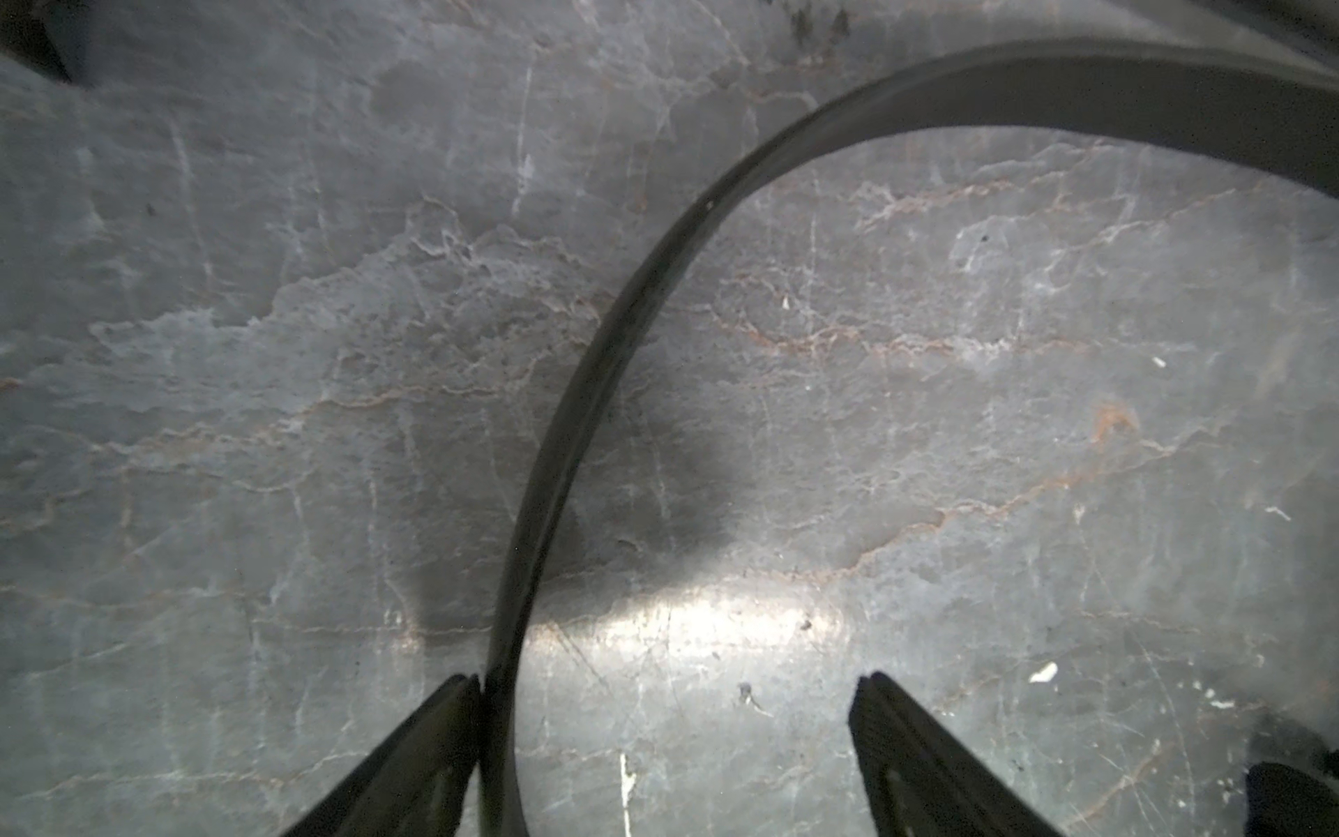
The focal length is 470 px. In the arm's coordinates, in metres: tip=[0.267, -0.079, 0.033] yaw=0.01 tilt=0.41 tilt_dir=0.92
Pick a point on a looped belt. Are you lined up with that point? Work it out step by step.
Looped belt: pixel (1174, 114)
Spot straight below the gripper: (637, 611)
Offset right in the picture ~ 0.163 m
Offset up in the picture ~ 0.128 m
Picture right, in the arm's axes = (cos(yaw), sin(yaw)) = (cos(0.01), sin(0.01)) = (1.000, 0.010)
Picture up, in the arm's axes = (-sin(yaw), cos(yaw)) = (-0.010, 1.000)
Move = offset right * picture right + offset up * picture up = 0.163 * (1.000, 0.010) + 0.128 * (-0.010, 1.000) = (0.162, 0.130) m
New position = tip + move = (0.267, -0.079) + (0.162, 0.130) = (0.429, 0.051) m
Length of the move = sqrt(0.162**2 + 0.130**2) = 0.208 m
Lined up (within 0.02 m)? 0.208 >= 0.02, so no
